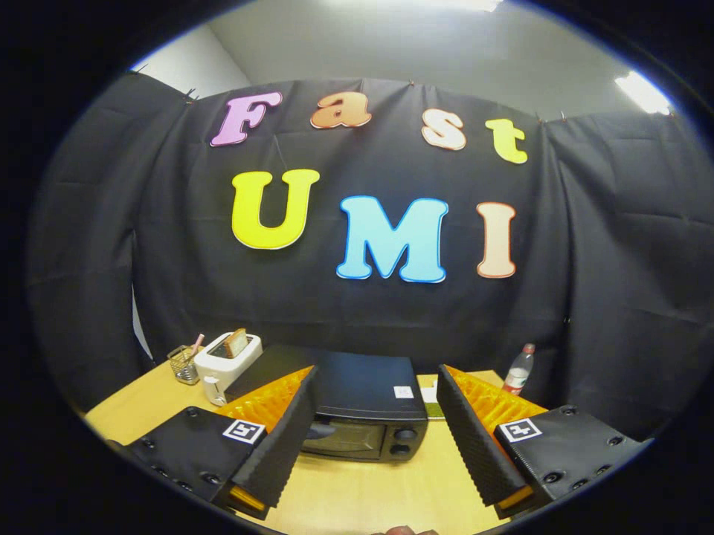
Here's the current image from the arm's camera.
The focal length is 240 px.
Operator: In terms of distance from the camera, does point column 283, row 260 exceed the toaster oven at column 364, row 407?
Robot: Yes.
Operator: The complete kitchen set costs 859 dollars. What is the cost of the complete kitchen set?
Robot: 859 dollars.
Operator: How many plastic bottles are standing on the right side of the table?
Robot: There is one bottle.
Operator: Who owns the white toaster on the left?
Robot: The photo can't tell that.
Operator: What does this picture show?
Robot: A fisheye view past two gripper fingers shows a light wooden table with a black oven, a white toaster and a bottle, in front of a black curtain with colourful letters spelling "Fast UMI".
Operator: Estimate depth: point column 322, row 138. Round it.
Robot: 72 centimetres.
